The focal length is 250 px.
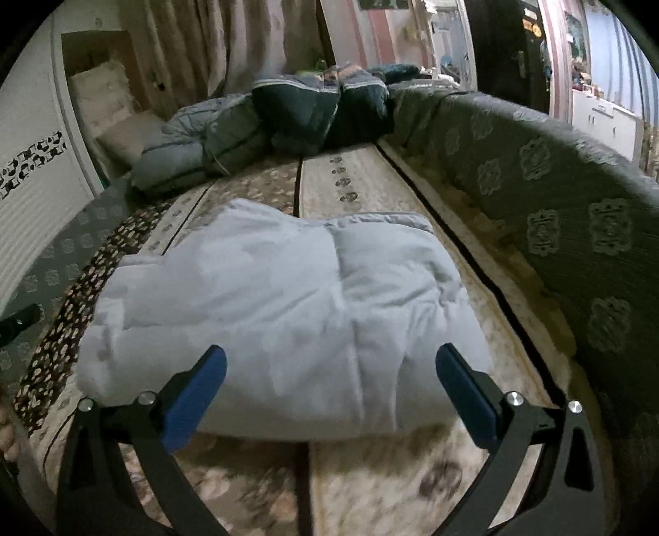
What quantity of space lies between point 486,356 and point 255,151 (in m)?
1.142

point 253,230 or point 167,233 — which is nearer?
point 253,230

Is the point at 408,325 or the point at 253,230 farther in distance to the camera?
the point at 253,230

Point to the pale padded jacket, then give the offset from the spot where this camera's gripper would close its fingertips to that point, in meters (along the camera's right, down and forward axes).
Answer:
(280,313), offset (-0.043, 0.000, 0.082)

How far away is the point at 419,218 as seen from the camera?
1.030ft

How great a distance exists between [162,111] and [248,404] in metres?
2.398

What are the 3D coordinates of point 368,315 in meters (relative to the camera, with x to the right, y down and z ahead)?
(0.032, 0.037, 0.207)

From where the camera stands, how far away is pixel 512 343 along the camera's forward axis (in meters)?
0.251

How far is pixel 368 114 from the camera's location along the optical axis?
85.0cm

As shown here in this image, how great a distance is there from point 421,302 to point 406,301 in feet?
0.052

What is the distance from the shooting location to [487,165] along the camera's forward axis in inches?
15.94

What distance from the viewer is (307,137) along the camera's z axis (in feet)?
2.938

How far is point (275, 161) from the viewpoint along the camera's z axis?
38.75 inches

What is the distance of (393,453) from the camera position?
203mm

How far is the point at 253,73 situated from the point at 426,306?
6.774 feet

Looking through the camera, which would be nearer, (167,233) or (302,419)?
(302,419)

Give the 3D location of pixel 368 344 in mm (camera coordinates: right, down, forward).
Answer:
(30, 58, 195)

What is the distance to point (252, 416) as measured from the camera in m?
0.181
